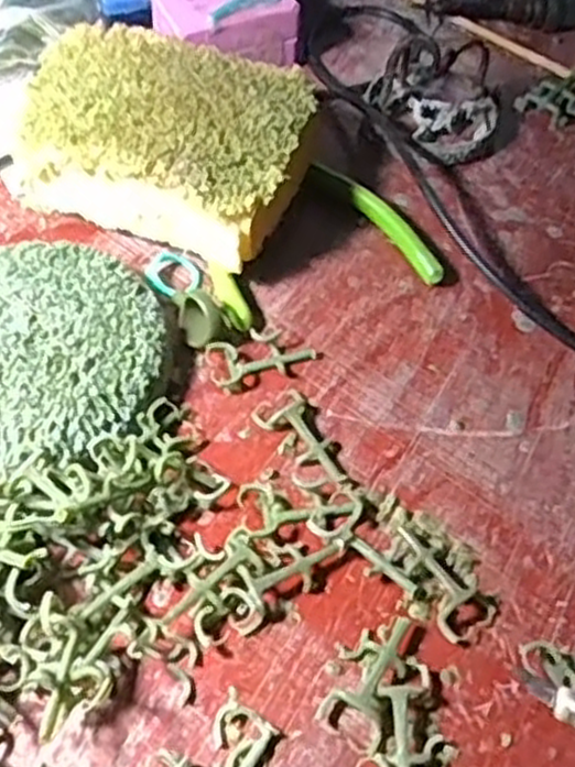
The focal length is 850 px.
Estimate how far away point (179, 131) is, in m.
0.36
